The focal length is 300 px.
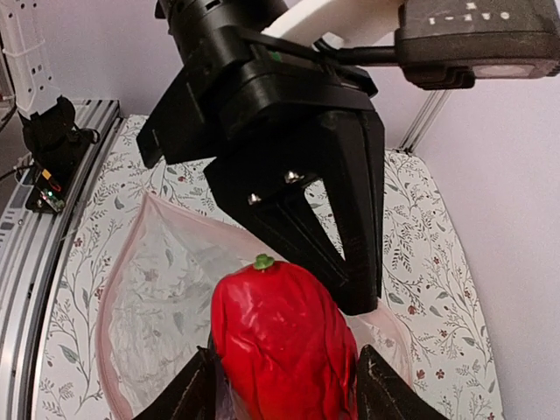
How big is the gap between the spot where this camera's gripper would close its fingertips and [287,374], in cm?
1.1

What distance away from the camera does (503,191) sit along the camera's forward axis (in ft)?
1.470

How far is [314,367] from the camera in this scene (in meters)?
0.084

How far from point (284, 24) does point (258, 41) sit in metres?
0.016

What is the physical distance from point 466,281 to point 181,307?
0.505 metres

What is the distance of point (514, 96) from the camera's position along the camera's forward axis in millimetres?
411

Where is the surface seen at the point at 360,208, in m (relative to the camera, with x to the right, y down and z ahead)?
(0.026, 0.000, 0.097)

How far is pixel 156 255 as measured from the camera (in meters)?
0.394

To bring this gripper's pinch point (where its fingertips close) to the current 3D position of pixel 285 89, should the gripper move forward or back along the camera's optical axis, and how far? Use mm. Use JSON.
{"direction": "back", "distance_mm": 21}

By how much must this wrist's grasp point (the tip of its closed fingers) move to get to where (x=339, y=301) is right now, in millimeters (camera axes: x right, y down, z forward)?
(23, -14, 24)

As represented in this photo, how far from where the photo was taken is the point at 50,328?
0.287 meters

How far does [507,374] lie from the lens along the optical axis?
14.39 inches

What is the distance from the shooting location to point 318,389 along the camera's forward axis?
0.082 meters

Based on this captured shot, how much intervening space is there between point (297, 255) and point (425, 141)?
69.8 centimetres

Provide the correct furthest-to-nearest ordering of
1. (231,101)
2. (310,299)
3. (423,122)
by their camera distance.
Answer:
(423,122)
(310,299)
(231,101)

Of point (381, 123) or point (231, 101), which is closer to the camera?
point (231, 101)

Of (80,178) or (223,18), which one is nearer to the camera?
(223,18)

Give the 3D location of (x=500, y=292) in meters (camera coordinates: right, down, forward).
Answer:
(0.401, 0.155, 0.427)

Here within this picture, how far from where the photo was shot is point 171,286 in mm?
372

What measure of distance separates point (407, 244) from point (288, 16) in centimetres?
50.5

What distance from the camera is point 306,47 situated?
92 millimetres

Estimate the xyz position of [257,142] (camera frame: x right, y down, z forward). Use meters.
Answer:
(-0.008, -0.023, 0.101)

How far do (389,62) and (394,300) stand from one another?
42.4 cm

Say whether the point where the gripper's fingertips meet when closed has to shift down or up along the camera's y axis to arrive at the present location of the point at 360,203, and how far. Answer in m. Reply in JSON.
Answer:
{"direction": "up", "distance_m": 0.054}

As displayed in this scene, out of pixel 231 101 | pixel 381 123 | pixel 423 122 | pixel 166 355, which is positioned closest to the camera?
pixel 231 101

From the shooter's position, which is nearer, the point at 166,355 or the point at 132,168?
the point at 166,355

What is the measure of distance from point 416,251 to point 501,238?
0.566 feet
